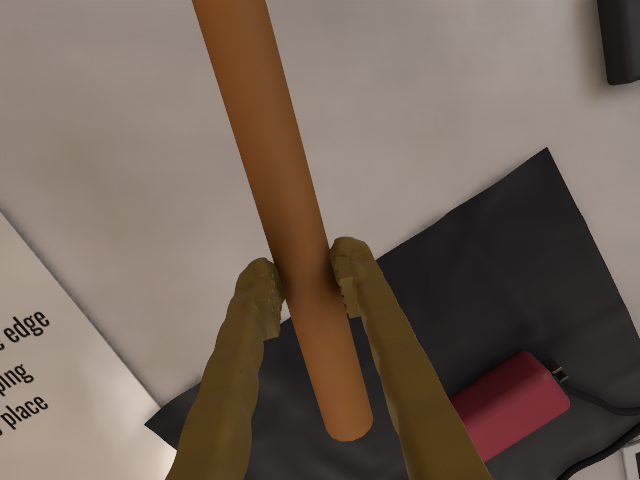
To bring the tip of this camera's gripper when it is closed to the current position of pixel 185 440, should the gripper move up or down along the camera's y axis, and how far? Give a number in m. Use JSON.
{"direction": "down", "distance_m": 0.029}

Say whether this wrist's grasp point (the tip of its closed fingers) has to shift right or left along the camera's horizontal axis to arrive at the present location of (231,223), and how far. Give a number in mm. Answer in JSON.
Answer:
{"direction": "left", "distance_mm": 71}

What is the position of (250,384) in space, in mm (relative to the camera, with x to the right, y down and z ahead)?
(-20, 42, 103)

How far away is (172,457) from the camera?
1.223ft

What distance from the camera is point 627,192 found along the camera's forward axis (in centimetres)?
32.0

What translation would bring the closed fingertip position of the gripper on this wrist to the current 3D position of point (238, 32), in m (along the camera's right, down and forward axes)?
(-0.024, -0.093, -0.042)

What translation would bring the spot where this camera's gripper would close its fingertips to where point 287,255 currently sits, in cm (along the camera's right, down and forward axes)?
(-0.8, -0.9, -1.5)

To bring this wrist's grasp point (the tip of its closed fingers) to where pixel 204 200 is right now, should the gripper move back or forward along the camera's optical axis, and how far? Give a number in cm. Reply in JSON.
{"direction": "forward", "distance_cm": 12.9}

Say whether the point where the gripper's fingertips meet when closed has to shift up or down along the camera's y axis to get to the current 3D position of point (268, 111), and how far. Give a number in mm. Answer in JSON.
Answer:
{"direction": "up", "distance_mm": 67}

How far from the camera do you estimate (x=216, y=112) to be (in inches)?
11.13

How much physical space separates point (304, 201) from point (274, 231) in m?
0.019

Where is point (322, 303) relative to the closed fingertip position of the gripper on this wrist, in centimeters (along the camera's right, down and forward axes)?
(0.8, 1.3, -0.7)

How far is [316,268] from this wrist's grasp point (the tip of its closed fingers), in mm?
13

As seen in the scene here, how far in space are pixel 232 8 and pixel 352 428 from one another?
0.199 m

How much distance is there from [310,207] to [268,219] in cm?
1.9

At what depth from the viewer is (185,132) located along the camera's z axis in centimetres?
28.6

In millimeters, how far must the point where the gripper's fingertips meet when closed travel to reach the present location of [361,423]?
88

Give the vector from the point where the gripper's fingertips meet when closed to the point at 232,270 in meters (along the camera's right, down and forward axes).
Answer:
(-0.073, 0.011, 0.149)

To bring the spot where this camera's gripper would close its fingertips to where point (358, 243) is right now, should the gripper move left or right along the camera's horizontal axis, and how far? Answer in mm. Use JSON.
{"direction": "right", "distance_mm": 24}

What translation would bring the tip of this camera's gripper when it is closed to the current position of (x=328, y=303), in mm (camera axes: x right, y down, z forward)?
(10, 14, -6)
